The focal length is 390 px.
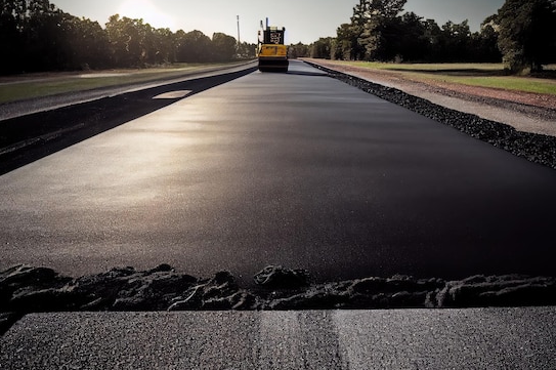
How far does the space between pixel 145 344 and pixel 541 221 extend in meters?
4.50

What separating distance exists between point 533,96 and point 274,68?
27804mm

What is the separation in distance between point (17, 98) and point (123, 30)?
6114cm

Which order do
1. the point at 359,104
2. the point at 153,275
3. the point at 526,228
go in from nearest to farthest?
the point at 153,275, the point at 526,228, the point at 359,104

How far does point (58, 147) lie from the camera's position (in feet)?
28.0

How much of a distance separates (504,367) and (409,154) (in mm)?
5853

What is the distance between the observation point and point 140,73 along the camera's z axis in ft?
147

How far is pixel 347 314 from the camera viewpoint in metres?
2.90

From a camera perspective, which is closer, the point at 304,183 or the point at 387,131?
the point at 304,183

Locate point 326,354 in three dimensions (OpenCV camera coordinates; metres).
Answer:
(0.30, 1.06, 2.45)

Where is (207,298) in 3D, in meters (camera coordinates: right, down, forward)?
(-0.56, 0.90, 3.14)

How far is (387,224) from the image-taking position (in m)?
4.44

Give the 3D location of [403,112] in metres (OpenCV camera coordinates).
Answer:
(4.58, -2.64, 13.84)

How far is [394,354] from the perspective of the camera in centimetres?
243

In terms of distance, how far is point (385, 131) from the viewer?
1010 cm

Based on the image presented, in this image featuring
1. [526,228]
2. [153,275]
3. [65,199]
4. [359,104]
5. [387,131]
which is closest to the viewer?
[153,275]

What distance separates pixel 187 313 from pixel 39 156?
6.48m

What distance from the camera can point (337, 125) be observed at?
10945mm

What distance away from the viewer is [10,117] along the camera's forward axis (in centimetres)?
1215

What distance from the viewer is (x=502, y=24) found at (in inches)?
1368

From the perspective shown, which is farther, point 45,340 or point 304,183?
point 304,183

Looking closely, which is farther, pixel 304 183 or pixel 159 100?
pixel 159 100

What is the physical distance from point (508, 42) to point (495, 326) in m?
39.9
